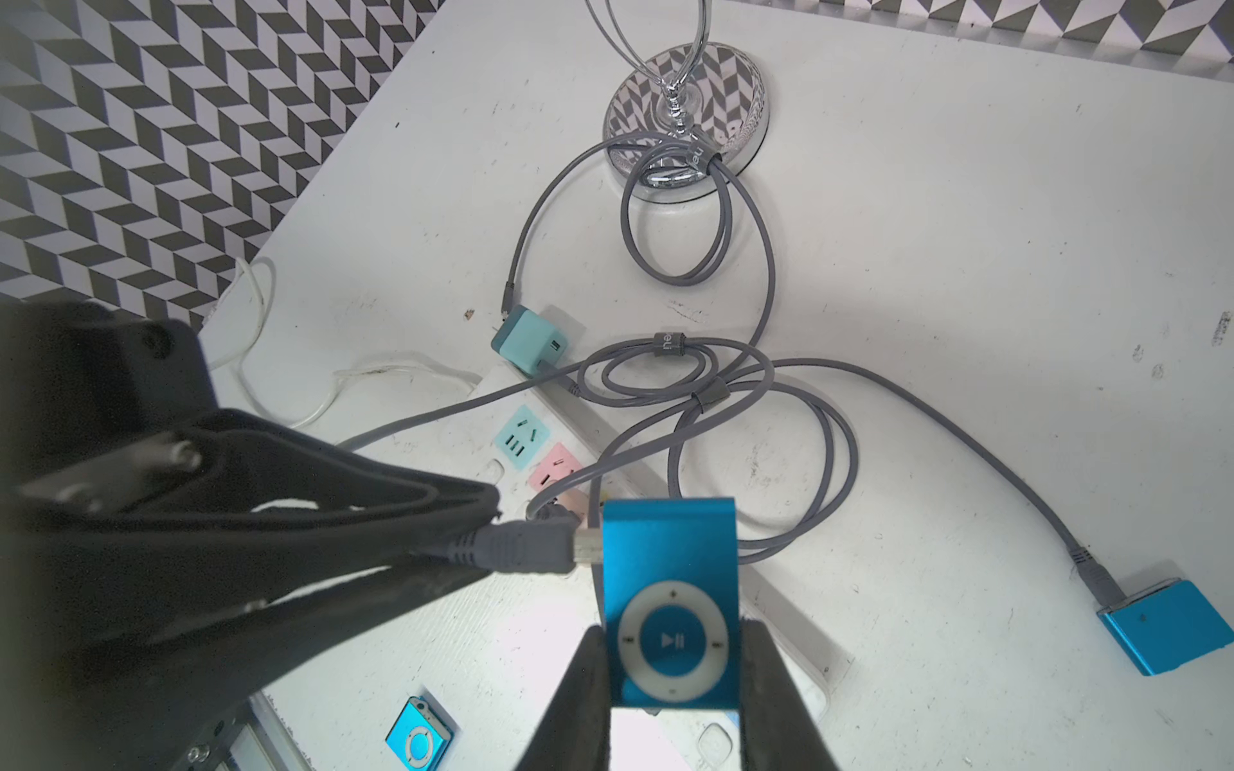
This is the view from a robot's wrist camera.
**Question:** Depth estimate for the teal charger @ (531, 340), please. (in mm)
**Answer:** That's 334 millimetres.

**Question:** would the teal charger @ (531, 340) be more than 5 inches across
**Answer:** No.

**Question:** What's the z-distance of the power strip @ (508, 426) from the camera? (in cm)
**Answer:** Looks like 31.5 centimetres.

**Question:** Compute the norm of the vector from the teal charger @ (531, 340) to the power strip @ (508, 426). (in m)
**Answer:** The distance is about 0.065 metres.

